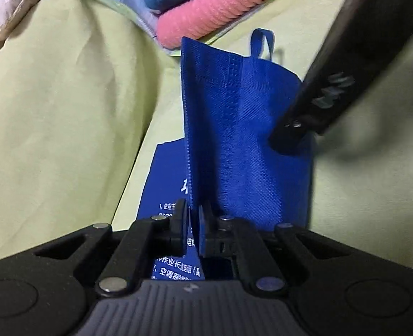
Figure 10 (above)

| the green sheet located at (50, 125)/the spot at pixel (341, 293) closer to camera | the spot at pixel (341, 293) |
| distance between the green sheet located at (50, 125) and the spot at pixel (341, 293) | 52.3 centimetres |
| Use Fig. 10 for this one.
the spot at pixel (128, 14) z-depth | 53.3 centimetres |
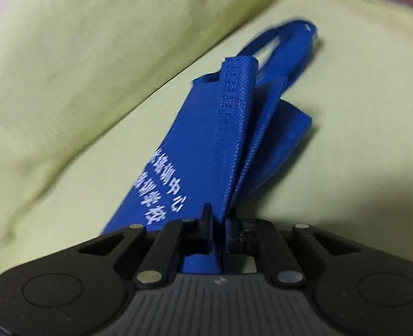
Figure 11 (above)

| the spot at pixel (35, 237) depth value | 53.1 centimetres |
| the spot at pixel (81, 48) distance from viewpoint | 37.5 centimetres |
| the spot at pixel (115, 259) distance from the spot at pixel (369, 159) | 16.3 centimetres |
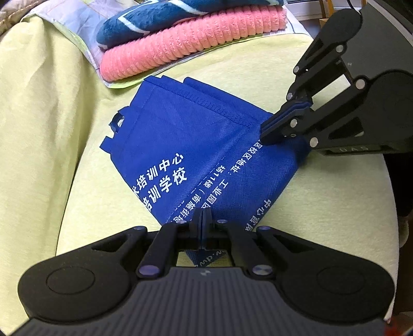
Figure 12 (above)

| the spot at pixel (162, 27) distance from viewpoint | 36.6 centimetres |
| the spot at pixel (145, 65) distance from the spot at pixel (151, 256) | 48.3 centimetres |
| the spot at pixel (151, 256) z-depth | 7.1 centimetres |
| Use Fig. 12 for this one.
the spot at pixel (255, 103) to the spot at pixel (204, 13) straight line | 27.6 centimetres |
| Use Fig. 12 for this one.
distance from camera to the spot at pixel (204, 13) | 32.8 centimetres |
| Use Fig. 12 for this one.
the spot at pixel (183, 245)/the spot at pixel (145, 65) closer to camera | the spot at pixel (183, 245) |
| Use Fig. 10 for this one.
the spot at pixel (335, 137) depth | 22.6 centimetres |
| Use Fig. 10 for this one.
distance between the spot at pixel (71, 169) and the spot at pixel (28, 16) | 40.7 centimetres |
